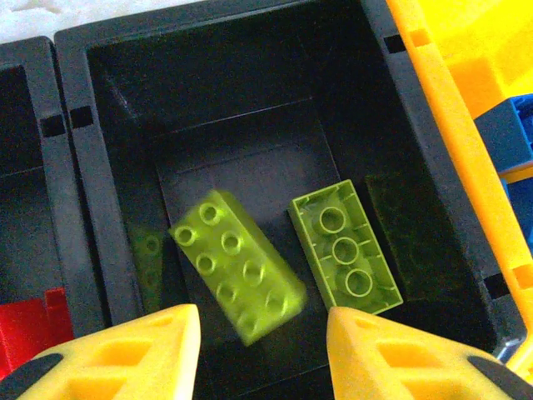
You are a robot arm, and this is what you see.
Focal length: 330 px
Numbering them 1 and 2 from the right in this photo, which gets number 1, the red brick at pixel 30,326 or the lime brick at pixel 239,266? Return JSON. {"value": "the lime brick"}
If you faced the camera, which of your ears, right or left, would be farther from the red brick at pixel 30,326? Return JSON. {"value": "left"}
